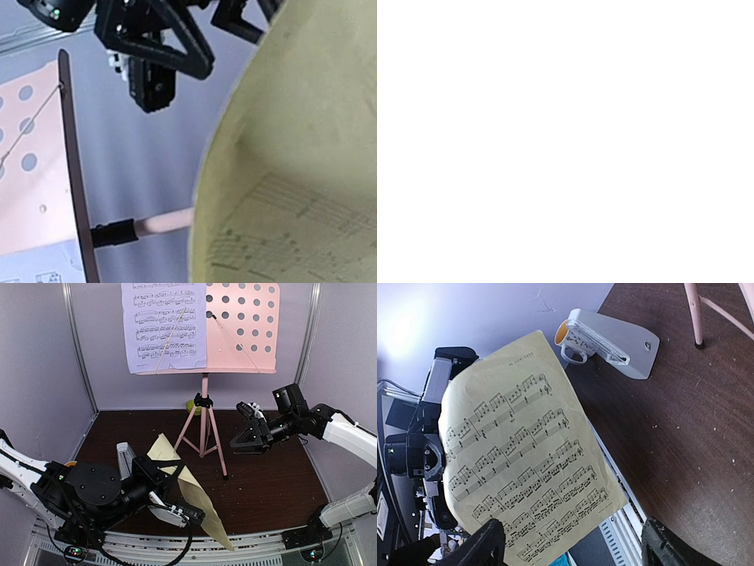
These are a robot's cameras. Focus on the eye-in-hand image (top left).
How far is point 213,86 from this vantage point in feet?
2.885

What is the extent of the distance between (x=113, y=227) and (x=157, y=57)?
0.730ft

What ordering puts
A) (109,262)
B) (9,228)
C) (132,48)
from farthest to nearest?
(109,262) → (9,228) → (132,48)

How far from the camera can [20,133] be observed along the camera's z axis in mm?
397

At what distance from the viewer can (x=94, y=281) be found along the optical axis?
0.331 m

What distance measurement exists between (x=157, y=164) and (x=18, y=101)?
1.485 ft

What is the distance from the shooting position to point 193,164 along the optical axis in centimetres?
82.9

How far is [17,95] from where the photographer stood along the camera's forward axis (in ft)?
1.364

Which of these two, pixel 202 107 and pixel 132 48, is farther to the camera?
pixel 202 107

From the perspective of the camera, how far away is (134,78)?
0.300 metres

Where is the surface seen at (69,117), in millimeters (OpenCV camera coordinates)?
(-127, -25, 399)

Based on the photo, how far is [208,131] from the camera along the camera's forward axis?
850mm

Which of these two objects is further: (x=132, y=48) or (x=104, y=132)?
(x=104, y=132)

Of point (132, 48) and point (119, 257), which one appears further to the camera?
point (119, 257)

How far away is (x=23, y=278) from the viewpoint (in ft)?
1.123

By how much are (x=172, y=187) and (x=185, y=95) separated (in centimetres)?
21.3

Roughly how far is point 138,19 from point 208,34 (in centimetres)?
72.6

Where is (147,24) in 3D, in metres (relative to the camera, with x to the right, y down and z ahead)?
(-0.026, -0.073, 0.234)

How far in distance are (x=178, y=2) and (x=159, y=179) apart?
0.644 meters

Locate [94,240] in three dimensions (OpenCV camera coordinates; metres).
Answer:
(-0.097, 0.102, 0.384)

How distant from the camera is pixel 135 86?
30.3 cm

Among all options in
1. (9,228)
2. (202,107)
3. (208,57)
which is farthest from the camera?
(202,107)

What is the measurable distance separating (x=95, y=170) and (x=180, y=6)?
2.248ft
